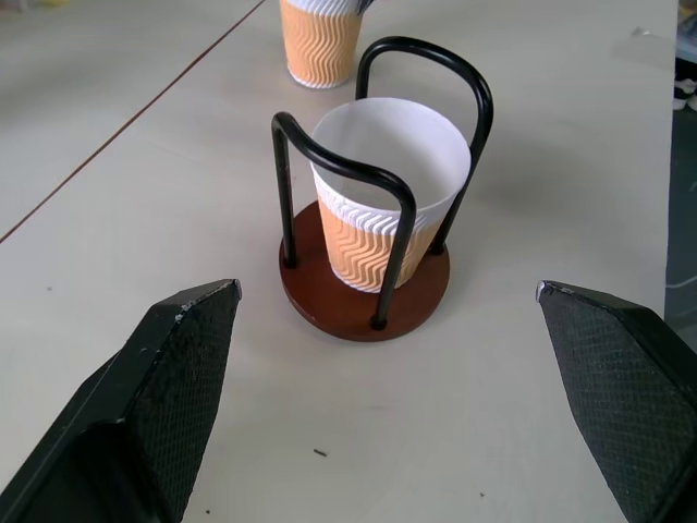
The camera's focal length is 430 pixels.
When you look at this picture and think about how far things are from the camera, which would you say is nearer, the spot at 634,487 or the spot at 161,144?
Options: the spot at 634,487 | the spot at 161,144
the spot at 634,487
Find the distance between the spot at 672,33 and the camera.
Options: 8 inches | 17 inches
17 inches
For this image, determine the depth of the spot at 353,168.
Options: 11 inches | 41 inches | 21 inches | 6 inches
6 inches
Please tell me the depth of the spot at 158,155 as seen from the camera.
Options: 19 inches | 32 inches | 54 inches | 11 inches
11 inches
